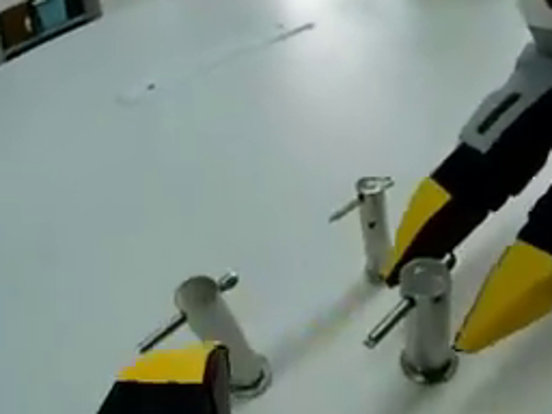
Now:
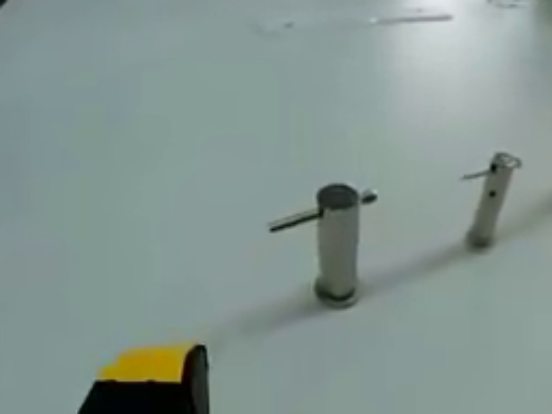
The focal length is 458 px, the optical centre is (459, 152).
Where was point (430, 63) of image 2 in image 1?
[298, 81]
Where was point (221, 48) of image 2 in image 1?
[90, 135]
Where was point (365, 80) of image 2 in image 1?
[234, 123]
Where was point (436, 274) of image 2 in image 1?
[346, 325]
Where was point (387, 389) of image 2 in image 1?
out of view
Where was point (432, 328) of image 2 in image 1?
[357, 389]
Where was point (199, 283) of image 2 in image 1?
hidden
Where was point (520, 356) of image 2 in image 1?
[460, 391]
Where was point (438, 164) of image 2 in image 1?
[323, 195]
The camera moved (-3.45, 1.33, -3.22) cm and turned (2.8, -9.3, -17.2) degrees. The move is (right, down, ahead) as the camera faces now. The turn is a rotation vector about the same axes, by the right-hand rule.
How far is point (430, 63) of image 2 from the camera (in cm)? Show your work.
Same point in image 1: (298, 81)
Lens distortion: too large to triangulate
Depth ≈ 50.8 cm
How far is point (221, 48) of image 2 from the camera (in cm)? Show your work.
Same point in image 1: (90, 135)
Lens distortion: too large to triangulate
Depth ≈ 44.7 cm
